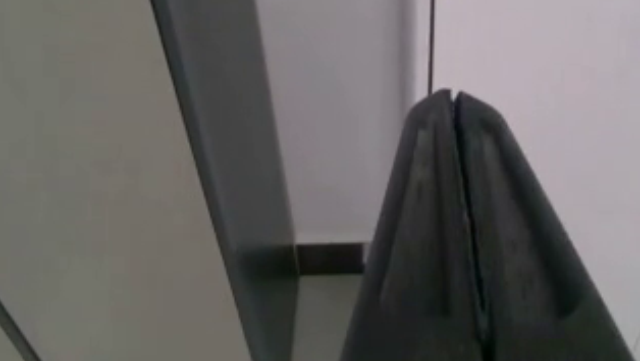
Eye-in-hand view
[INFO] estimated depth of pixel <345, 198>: 98.7 cm.
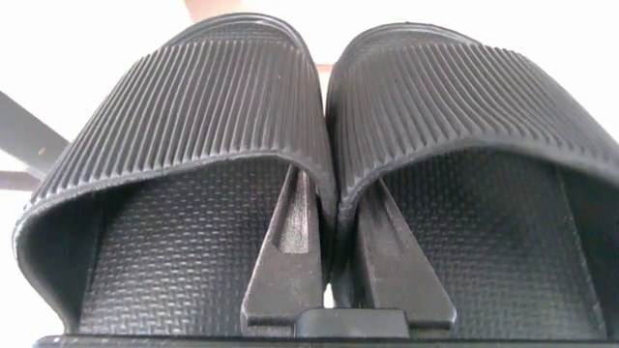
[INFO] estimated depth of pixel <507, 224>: 14.7 cm.
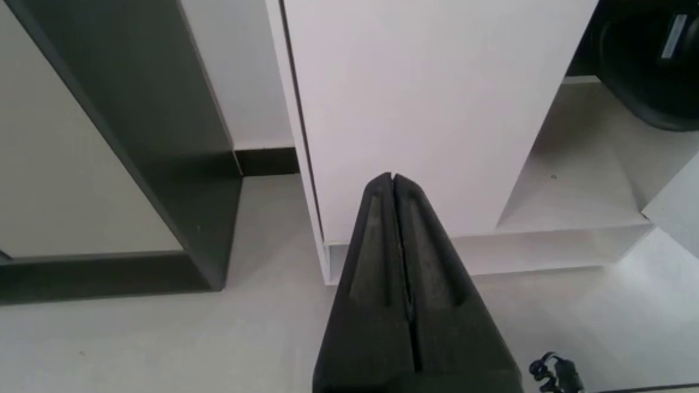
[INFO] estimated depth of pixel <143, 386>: 58.6 cm.
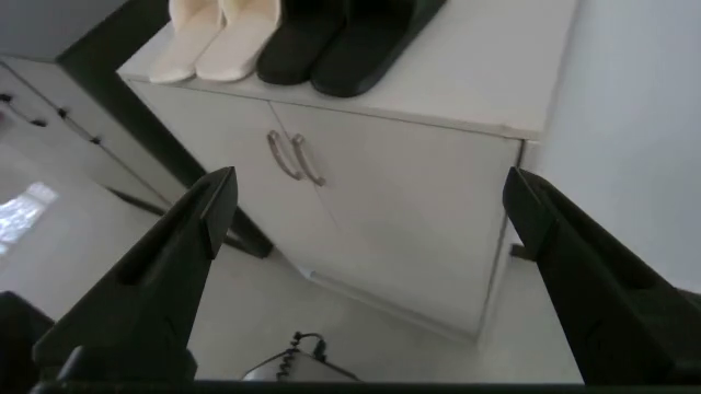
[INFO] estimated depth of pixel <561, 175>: 62.7 cm.
